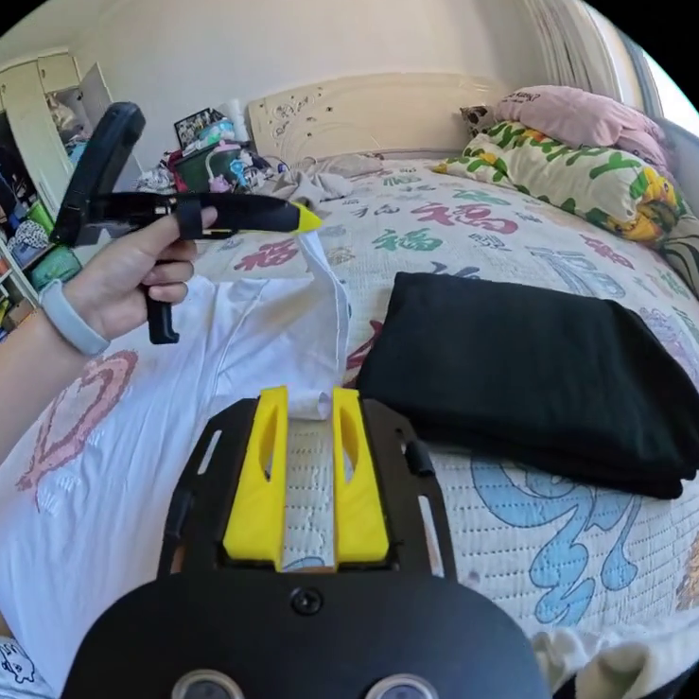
What margin of depth does pixel 351,191 have over pixel 427,282?
A) 15.9 cm
B) 58.6 cm
C) 8.3 cm
D) 30.5 cm
B
What margin of depth does pixel 326,217 have over pixel 129,491?
A) 25.6 cm
B) 166.3 cm
C) 89.1 cm
D) 47.8 cm
D
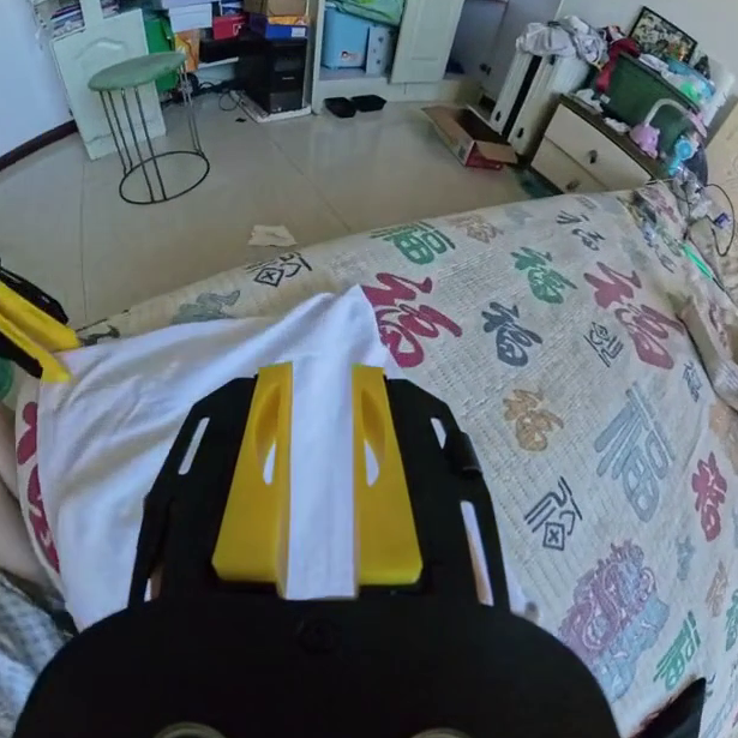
What margin of depth does pixel 57,195 have over pixel 97,549?
A) 84.2 cm
B) 41.3 cm
A
What margin of depth does pixel 433,112 have over pixel 117,517?
A) 60.0 cm
B) 89.6 cm
C) 133.9 cm
C
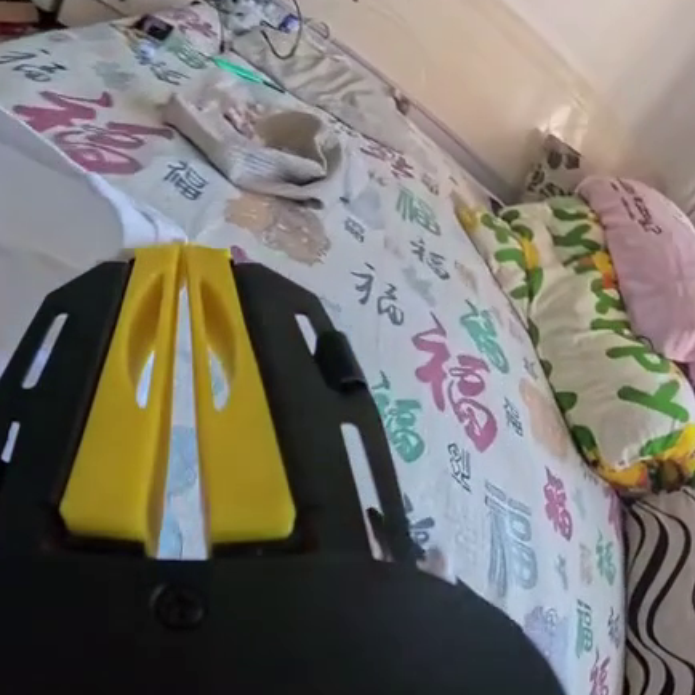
What margin of depth does pixel 510,101 have over pixel 228,437?
A) 178.6 cm
B) 377.5 cm
A
